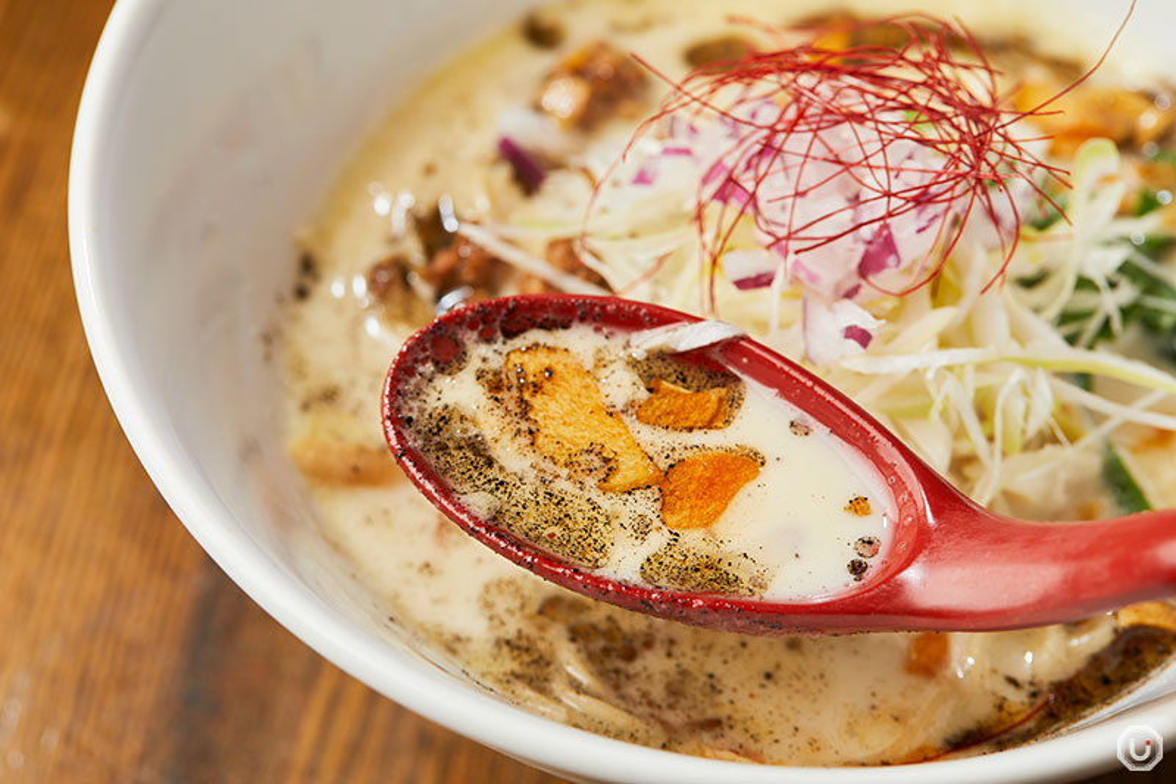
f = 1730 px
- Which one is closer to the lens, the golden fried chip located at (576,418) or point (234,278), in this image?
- The golden fried chip located at (576,418).
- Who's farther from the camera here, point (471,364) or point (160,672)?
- Point (160,672).
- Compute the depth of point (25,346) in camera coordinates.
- Roughly 270 millimeters.
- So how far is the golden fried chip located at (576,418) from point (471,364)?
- Roughly 15 millimeters.
